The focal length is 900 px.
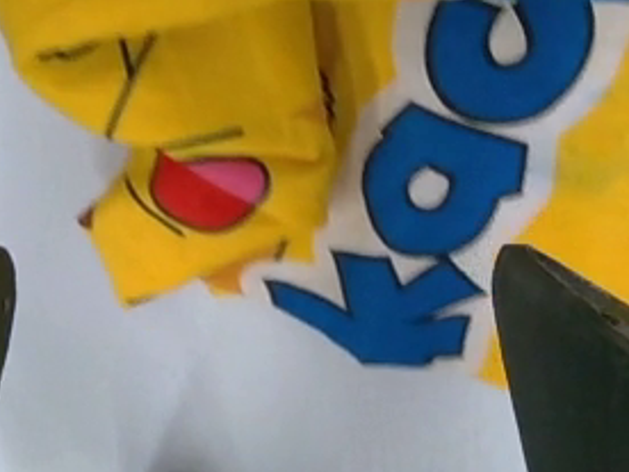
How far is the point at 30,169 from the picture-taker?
317mm

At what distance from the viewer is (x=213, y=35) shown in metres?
0.219

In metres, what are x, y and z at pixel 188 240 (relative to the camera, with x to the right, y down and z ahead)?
(-0.039, 0.001, 0.276)

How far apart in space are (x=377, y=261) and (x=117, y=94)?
0.103m

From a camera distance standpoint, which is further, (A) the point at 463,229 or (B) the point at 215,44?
(A) the point at 463,229

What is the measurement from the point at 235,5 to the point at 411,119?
0.076 meters

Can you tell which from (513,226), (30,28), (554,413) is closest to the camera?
(554,413)

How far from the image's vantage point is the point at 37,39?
0.209 metres

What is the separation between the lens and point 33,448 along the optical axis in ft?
1.277

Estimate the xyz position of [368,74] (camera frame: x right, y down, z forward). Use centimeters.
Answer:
(1.5, -4.6, 25.3)

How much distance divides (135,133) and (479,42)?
0.315ft

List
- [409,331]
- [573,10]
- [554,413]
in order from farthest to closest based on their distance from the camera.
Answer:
[409,331] > [573,10] > [554,413]

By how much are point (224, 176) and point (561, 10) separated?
0.331ft

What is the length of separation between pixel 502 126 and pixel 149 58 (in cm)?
10.2

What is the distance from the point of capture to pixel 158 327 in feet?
1.097

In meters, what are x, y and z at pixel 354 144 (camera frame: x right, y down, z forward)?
(0.012, -0.028, 0.267)

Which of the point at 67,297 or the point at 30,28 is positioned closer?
the point at 30,28

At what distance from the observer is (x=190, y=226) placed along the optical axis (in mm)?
273

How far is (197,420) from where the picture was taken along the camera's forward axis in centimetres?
35.1

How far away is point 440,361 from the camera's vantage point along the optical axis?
30.4cm

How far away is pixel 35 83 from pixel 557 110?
142mm

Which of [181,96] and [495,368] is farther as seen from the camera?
[495,368]

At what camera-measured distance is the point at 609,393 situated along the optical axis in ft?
0.345
